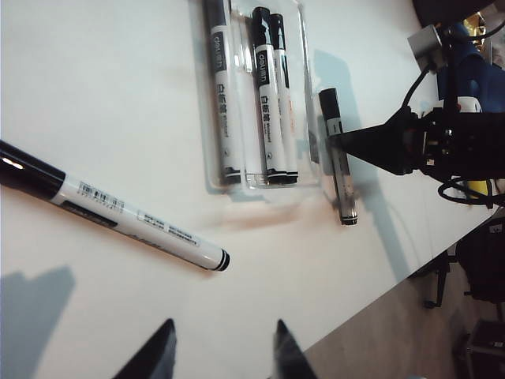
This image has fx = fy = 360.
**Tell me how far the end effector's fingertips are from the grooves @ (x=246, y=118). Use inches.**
It's 7.4 in.

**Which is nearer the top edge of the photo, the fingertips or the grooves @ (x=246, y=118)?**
The grooves @ (x=246, y=118) is closer to the top edge than the fingertips.

